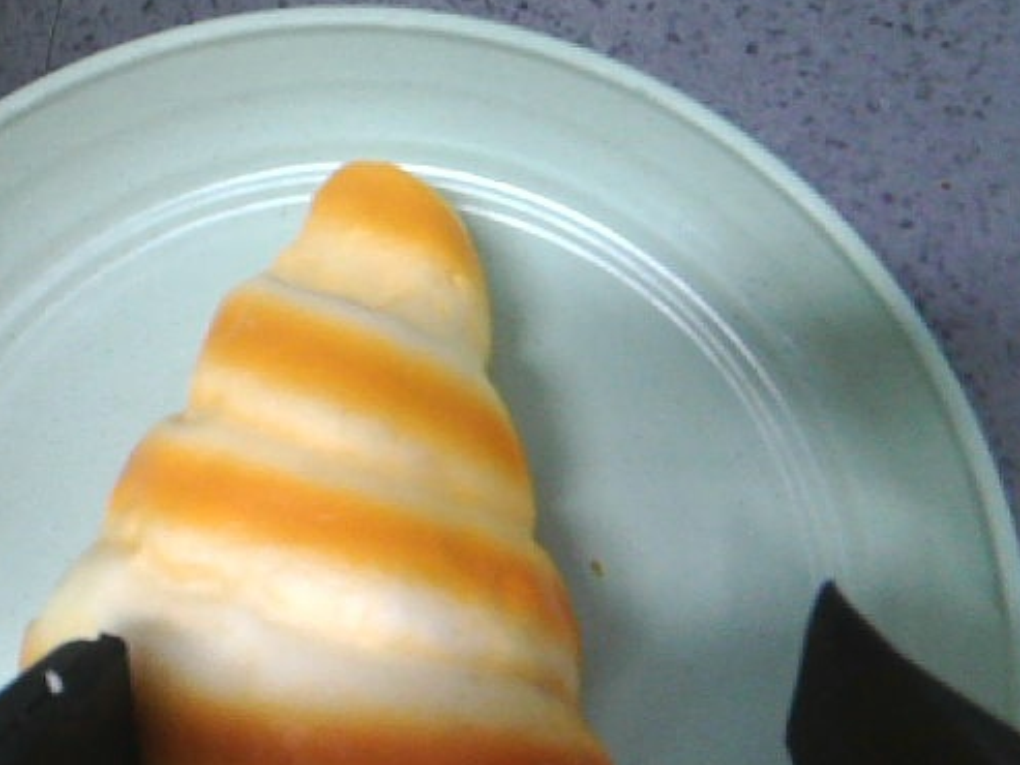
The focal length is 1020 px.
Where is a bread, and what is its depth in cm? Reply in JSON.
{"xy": [323, 577], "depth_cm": 12.5}
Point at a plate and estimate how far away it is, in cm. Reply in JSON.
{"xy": [745, 422], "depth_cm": 16.9}
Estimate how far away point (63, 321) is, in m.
0.17
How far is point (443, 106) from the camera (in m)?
0.17
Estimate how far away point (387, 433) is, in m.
0.14
